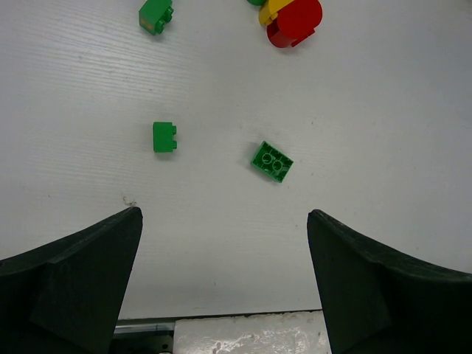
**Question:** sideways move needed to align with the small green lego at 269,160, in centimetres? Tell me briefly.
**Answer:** 4.8 centimeters right.

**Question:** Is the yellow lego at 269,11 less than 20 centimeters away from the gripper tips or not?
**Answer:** No.

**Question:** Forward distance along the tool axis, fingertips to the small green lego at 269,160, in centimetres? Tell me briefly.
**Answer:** 15.8 centimeters ahead.

